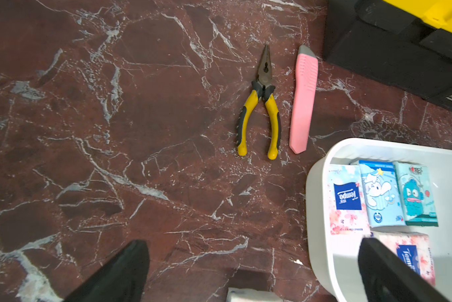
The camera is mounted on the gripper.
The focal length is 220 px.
the pink knife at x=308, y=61 in-plane end effector correction = Right: 8.2 centimetres, up: 1.1 centimetres.
closest to end effector among the light blue cartoon pack at x=381, y=192 and the teal pack at x=414, y=182 = The light blue cartoon pack.
end effector approach offset of the pliers = 23.3 centimetres.
the pliers lateral side vs the fingertips = Right.
